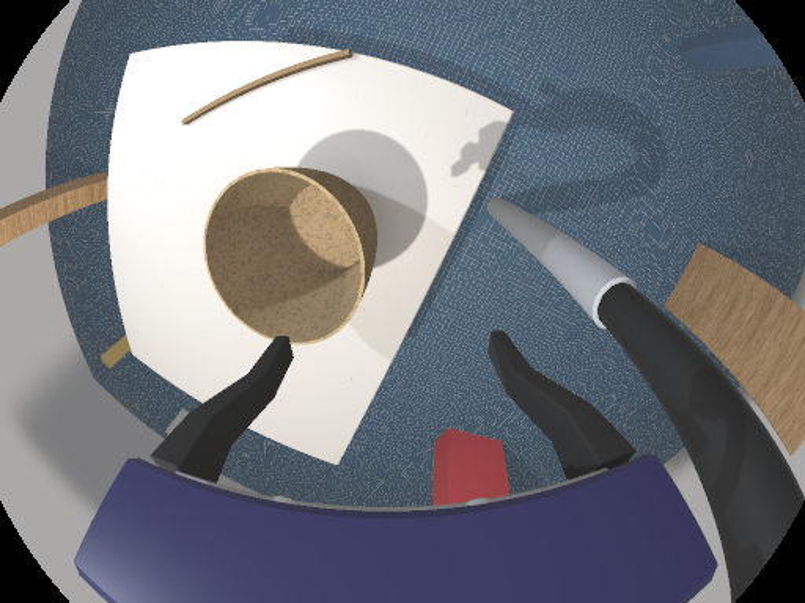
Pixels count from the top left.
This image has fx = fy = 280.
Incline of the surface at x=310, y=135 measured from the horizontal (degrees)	0°
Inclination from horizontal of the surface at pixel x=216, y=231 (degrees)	89°
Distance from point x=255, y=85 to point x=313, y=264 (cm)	26.8 centimeters
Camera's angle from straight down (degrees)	28°
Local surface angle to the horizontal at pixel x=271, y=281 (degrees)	82°
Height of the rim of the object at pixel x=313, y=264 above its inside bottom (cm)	14.2 centimeters
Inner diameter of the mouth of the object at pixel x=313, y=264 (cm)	15.9 centimeters
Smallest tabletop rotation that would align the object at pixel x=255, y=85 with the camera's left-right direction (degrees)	7°
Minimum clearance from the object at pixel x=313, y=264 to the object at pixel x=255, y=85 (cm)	14.7 centimeters
